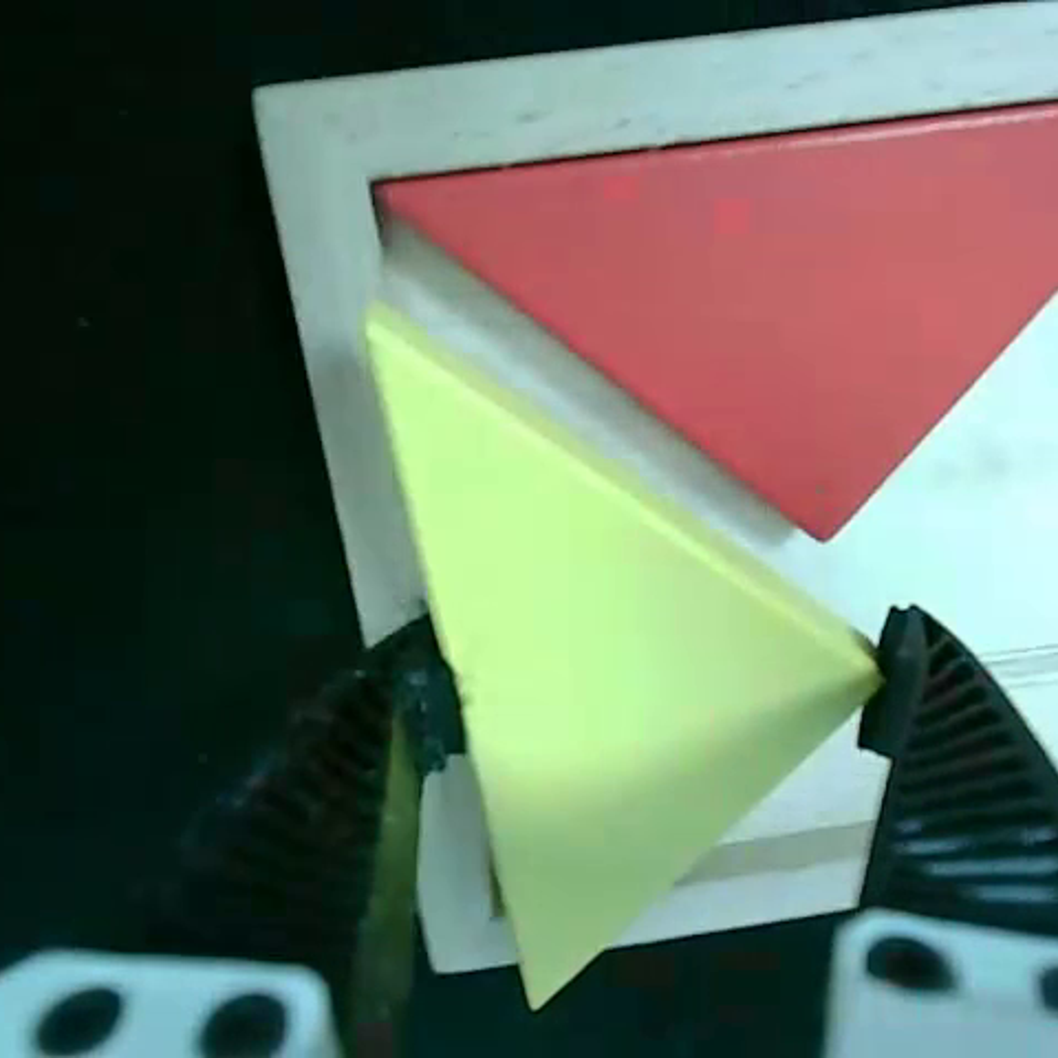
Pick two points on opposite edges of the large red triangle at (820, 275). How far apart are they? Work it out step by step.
Physical size ~ 4.9 cm
Opposite edges: (803, 133), (850, 516)
Size in the image = sqrt((850 - 803)**2 + (516 - 133)**2) = 386 px
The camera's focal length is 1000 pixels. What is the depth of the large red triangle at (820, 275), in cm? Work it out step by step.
Depth = focal length * physical size / size in the image = 1000 * 4.9 / 386 = 12.7 cm
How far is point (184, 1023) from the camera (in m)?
0.070
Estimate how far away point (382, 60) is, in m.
0.111
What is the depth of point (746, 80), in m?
0.115
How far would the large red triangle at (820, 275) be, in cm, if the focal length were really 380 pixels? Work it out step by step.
Depth = focal length * physical size / size in the image = 380 * 4.9 / 386 = 4.8 cm
